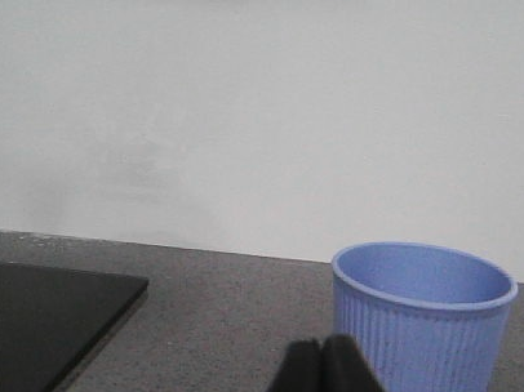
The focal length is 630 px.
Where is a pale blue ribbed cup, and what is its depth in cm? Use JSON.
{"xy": [423, 307], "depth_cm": 24.9}
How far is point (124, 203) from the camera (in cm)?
60.7
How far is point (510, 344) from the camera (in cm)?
47.5
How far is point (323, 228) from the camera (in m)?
0.603
